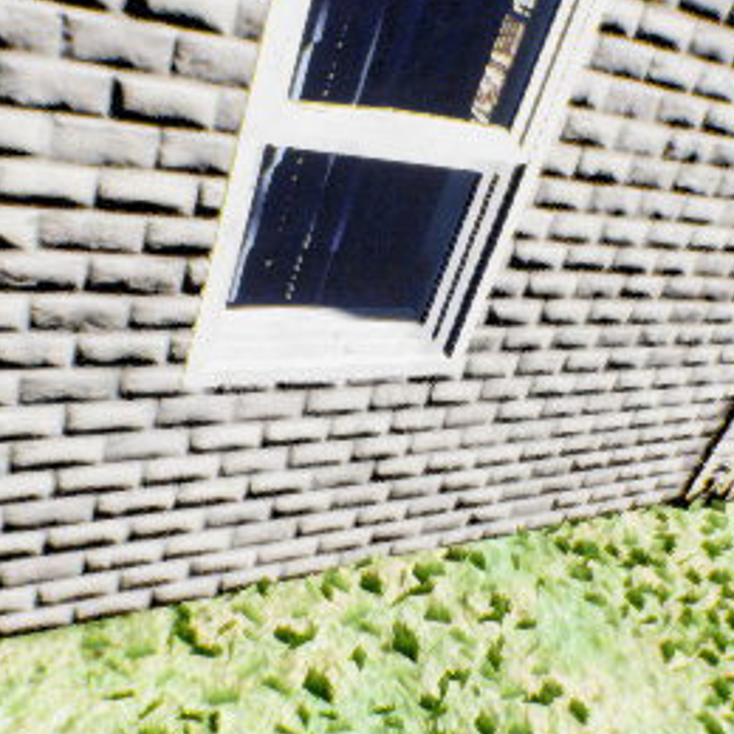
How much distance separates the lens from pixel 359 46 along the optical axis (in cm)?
276

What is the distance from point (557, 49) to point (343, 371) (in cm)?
119

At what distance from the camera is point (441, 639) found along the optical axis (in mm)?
3348

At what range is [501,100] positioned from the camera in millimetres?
12263

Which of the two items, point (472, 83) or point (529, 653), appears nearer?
point (472, 83)

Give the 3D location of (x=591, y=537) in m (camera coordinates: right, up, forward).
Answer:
(1.12, -0.85, 4.37)

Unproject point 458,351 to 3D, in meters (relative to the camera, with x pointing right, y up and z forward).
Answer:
(0.34, 0.05, 3.20)

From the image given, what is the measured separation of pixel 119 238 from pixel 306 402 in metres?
0.90

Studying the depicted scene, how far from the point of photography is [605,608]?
3.93m

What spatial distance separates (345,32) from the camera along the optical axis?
266cm

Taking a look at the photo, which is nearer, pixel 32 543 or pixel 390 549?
pixel 32 543

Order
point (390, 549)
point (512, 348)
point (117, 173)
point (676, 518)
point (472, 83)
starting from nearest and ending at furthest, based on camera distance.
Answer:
point (117, 173) < point (472, 83) < point (512, 348) < point (390, 549) < point (676, 518)

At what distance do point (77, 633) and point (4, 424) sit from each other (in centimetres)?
99

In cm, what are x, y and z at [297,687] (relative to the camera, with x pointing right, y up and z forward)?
(-23, -110, 308)

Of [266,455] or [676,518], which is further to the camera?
[676,518]

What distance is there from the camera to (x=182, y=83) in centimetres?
218

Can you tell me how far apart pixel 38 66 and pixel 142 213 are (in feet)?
1.41

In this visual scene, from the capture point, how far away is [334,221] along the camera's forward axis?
10.2 feet

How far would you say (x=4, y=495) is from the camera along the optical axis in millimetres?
2635

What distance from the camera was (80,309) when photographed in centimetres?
240

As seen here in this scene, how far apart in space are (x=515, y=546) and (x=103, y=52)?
2842mm

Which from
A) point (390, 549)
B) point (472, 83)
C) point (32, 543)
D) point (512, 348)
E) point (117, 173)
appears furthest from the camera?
point (390, 549)

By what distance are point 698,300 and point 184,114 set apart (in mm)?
2459
